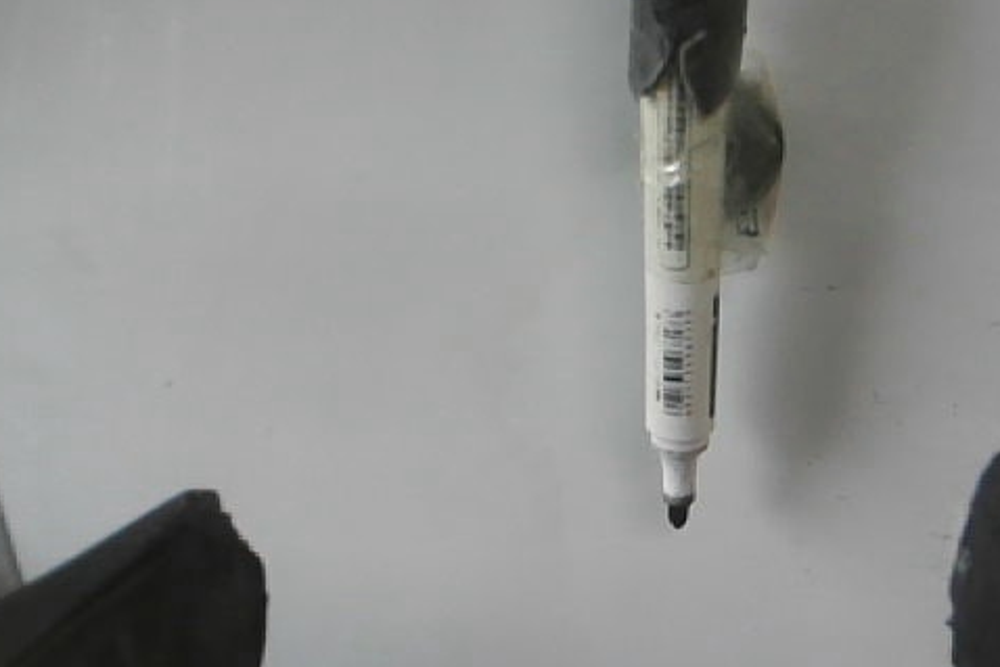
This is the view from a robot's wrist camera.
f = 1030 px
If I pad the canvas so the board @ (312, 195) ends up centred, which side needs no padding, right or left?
right
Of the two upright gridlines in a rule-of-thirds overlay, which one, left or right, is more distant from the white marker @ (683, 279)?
left
